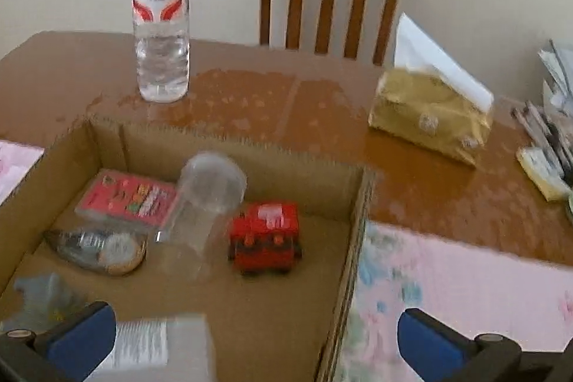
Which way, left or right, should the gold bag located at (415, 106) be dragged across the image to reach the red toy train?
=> Left
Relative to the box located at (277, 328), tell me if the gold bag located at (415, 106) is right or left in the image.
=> Right
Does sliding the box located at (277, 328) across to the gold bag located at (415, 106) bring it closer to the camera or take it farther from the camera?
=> Farther
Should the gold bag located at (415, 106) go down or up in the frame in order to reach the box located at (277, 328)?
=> Down
